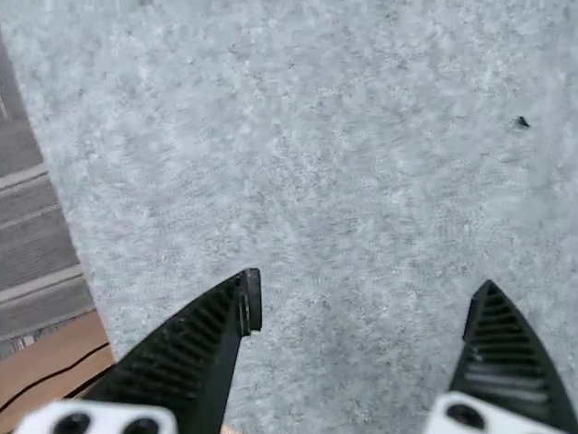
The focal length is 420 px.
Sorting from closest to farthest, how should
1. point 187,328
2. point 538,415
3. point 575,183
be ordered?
1. point 538,415
2. point 187,328
3. point 575,183

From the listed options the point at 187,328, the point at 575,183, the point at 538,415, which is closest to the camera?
the point at 538,415

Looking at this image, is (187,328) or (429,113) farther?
(429,113)

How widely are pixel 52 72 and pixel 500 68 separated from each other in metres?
0.21

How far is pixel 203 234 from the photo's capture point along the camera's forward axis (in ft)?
0.66

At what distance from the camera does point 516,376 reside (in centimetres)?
8.8

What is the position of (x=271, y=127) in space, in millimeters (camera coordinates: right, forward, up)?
(-8, 197, 42)

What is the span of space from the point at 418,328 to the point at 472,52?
0.422 feet

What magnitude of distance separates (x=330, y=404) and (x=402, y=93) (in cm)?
15.0

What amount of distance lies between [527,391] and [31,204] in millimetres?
1183

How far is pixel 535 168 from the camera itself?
0.633ft

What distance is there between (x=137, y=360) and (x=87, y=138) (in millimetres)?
147

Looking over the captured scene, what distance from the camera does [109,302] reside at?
8.16 inches

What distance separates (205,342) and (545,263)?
0.17 m

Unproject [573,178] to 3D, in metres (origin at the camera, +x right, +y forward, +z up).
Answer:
(0.128, 0.192, 0.017)

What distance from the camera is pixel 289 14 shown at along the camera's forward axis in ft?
0.64

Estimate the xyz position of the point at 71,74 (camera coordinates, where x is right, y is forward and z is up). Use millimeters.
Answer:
(-106, 200, 69)

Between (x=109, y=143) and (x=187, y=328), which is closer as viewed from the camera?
(x=187, y=328)

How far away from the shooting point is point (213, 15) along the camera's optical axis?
195mm

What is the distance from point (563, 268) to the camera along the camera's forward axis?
0.20 meters

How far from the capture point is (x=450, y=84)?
192 millimetres

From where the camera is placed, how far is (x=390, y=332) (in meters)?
0.20

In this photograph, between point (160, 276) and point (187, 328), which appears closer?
point (187, 328)
